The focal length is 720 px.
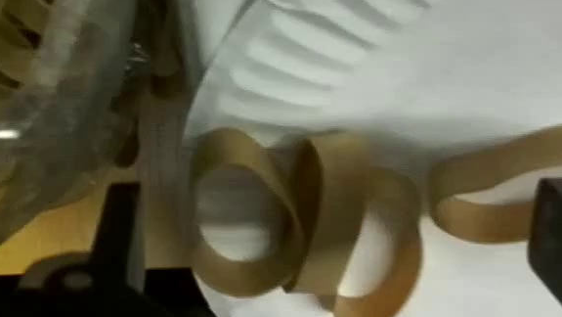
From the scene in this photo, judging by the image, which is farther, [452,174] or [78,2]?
[452,174]

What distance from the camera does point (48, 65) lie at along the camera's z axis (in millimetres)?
136

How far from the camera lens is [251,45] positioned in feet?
0.528

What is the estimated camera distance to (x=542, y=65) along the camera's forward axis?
0.552ft

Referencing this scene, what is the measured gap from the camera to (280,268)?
0.204 meters

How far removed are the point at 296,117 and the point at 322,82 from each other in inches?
0.48

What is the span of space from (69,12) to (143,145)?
24.0 cm

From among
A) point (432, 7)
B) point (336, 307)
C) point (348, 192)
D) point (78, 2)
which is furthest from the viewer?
point (336, 307)

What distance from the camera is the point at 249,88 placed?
0.170 m

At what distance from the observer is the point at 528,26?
16.2 centimetres

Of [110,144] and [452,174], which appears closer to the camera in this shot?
[452,174]

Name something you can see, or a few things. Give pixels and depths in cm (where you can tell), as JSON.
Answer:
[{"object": "rubber band pack", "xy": [66, 44]}, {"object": "plate", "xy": [516, 34], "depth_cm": 16.3}, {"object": "rubber bands", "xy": [332, 208]}]

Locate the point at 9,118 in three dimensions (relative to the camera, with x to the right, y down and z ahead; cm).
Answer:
(-5.2, -0.8, 13.2)

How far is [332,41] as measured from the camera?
162mm

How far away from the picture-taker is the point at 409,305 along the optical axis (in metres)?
0.226

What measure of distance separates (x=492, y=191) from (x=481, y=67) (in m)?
0.036

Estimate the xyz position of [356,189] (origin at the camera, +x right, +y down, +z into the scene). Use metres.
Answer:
(0.018, 0.007, 0.180)
